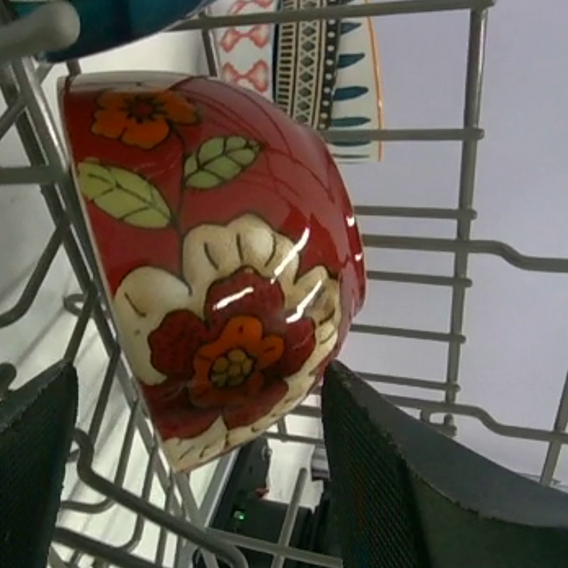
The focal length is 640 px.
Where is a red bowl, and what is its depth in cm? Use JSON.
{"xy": [219, 209], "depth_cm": 12.8}
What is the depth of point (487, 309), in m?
0.68
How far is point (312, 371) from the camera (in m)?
0.15
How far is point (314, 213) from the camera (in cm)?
13.8
